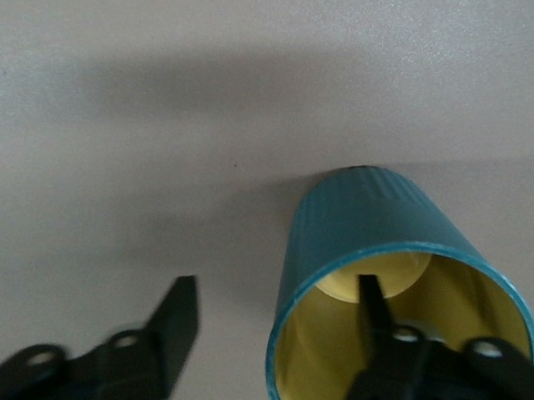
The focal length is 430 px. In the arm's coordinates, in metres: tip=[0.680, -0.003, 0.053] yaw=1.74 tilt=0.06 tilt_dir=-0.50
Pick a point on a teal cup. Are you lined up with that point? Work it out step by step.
Teal cup: pixel (376, 213)
Spot straight below the gripper: (277, 294)
Gap right in the picture ~ 0.036 m
Gap up in the picture ~ 0.037 m
Picture right, in the arm's axes = (cos(yaw), sin(yaw)) = (cos(1.74), sin(1.74)) = (-0.168, 0.986)
Picture up, in the arm's axes = (-sin(yaw), cos(yaw)) = (-0.986, -0.168)
Move = gap right * picture right + gap up * picture up = 0.036 * (-0.168, 0.986) + 0.037 * (-0.986, -0.168) = (-0.043, 0.029) m
Goal = tip + move = (0.680, -0.003) + (-0.043, 0.029) = (0.637, 0.026) m
Length of the move = sqrt((-0.043)**2 + 0.029**2) = 0.052 m
Lined up (within 0.02 m)? 0.052 >= 0.02, so no
